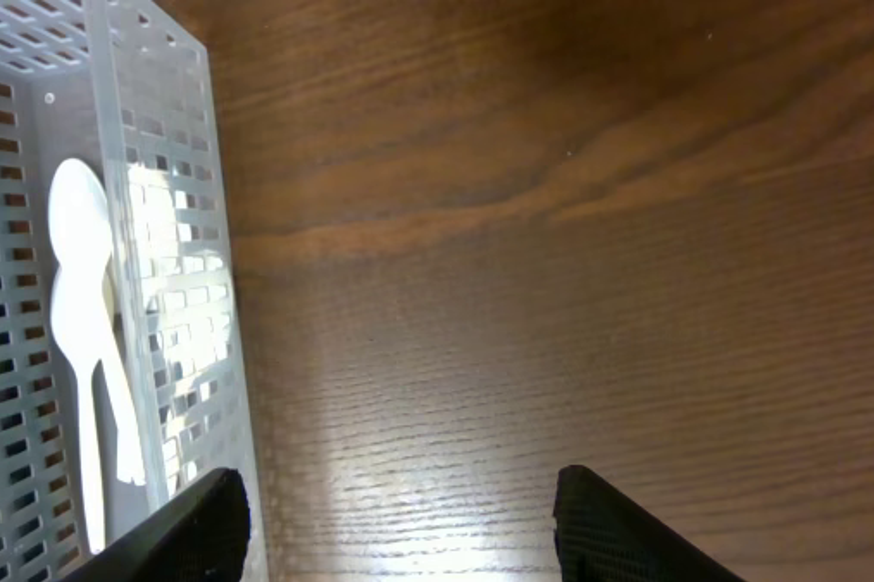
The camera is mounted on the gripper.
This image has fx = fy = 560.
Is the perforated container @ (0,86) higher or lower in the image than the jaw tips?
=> higher
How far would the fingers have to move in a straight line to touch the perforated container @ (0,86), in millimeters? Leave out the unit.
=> 309
